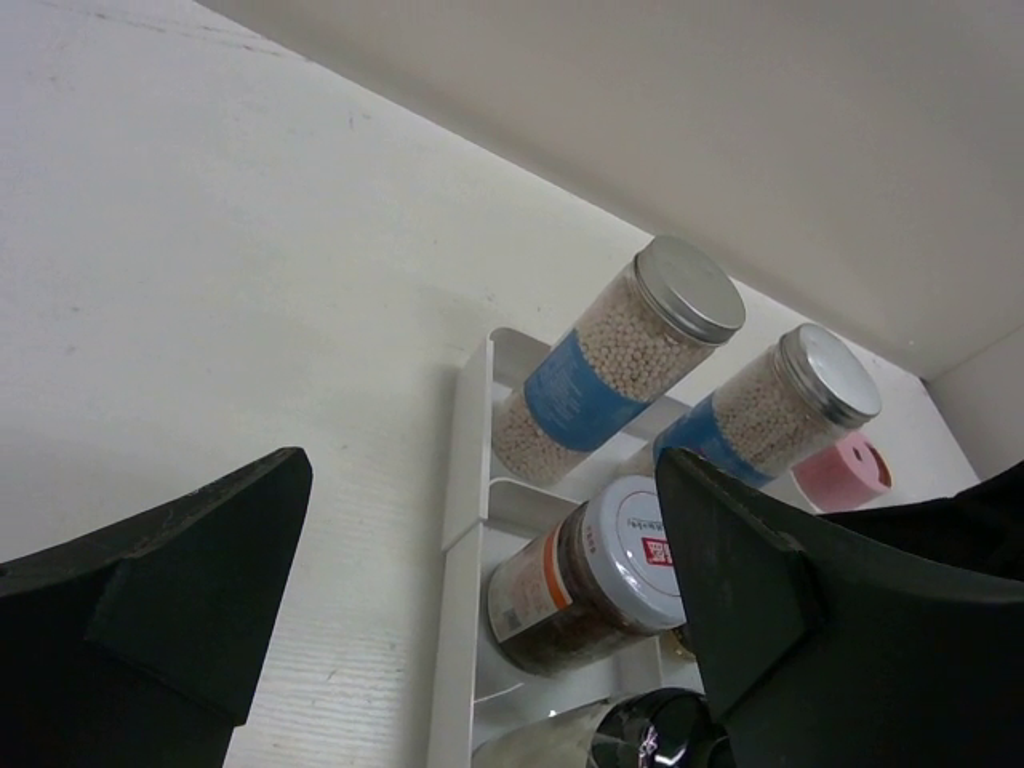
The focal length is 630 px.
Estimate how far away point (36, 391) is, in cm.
25.9
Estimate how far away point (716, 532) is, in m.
0.107
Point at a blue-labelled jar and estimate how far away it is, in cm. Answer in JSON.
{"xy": [669, 308], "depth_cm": 27.0}
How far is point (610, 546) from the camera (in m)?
0.233
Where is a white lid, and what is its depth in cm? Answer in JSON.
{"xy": [624, 532], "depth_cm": 24.1}
